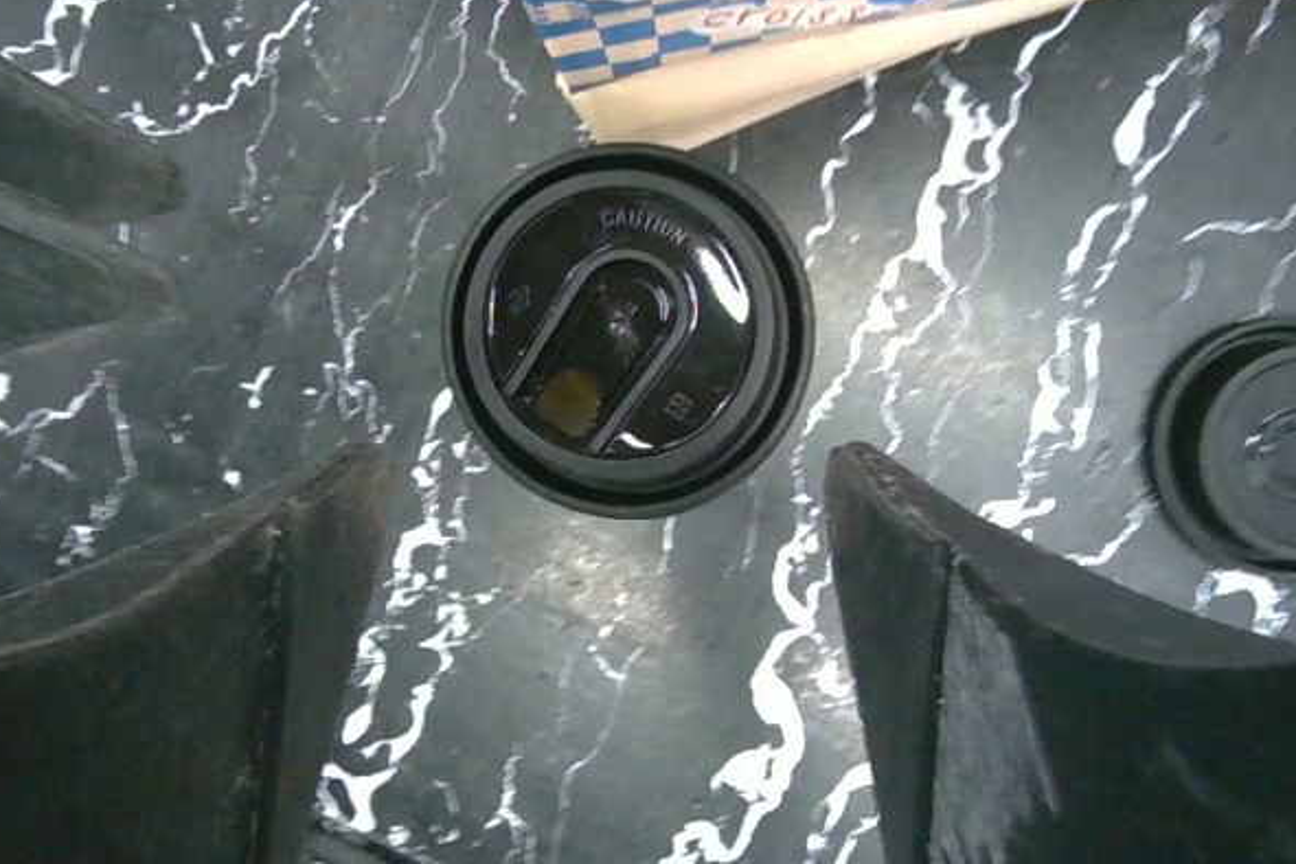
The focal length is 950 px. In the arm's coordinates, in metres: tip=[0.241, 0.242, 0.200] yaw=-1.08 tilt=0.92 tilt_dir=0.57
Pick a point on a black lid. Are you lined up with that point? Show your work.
Black lid: at (626, 327)
Spot straight below the gripper: (641, 437)
Gap right in the image ≈ -0.003 m
Gap up in the image ≈ 0.024 m
Image right, in the arm's axes = (cos(yaw), sin(yaw)) = (cos(-1.08), sin(-1.08)) = (0.471, -0.882)
Image up, in the arm's axes = (-sin(yaw), cos(yaw)) = (0.882, 0.471)
Move = gap right · image right + gap up · image up = -0.003 · (0.471, -0.882) + 0.024 · (0.882, 0.471) = (0.020, 0.014) m
New position = tip + move = (0.241, 0.242) + (0.020, 0.014) = (0.261, 0.256) m
Length of the move = √(0.020² + 0.014²) = 0.024 m
Lined up (within 0.02 m)? 0.024 ≥ 0.02, so no
